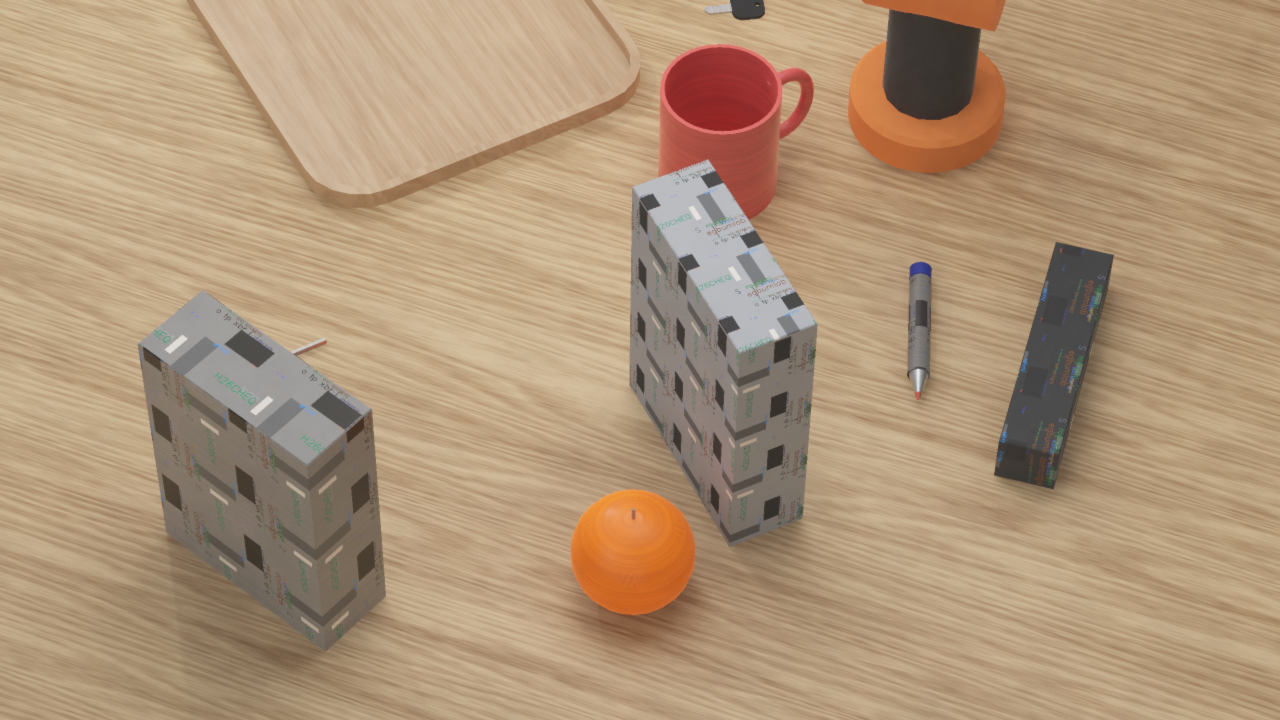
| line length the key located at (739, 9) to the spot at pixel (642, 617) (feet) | 2 |
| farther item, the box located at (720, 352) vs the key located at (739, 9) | key |
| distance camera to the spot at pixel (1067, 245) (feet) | 9 |
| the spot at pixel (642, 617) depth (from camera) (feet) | 8 |
